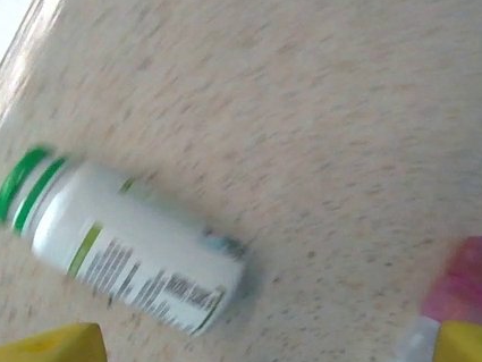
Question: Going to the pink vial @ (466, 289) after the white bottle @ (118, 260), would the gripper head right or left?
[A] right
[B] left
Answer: A

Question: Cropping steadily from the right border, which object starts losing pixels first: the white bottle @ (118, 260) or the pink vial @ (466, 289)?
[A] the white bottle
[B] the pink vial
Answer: B

